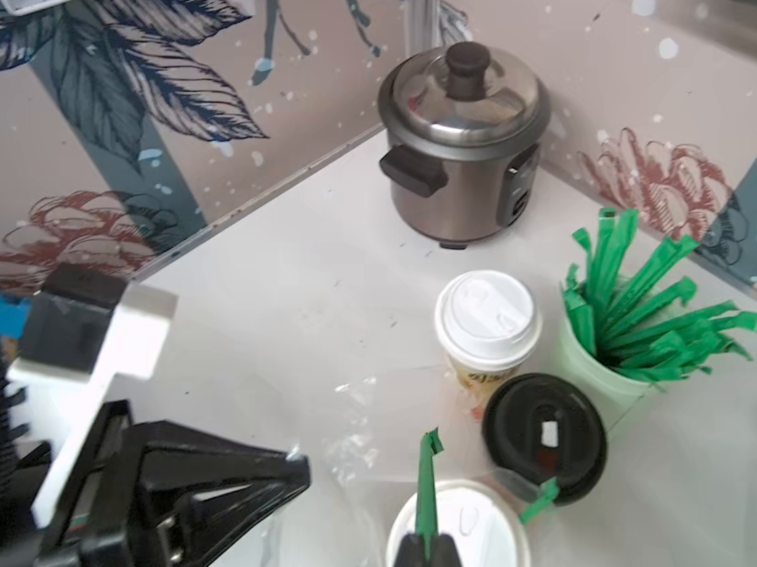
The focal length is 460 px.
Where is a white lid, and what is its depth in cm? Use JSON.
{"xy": [487, 314], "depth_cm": 37.0}
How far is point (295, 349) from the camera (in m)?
0.557
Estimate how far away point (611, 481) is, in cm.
47.7
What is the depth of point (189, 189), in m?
0.671
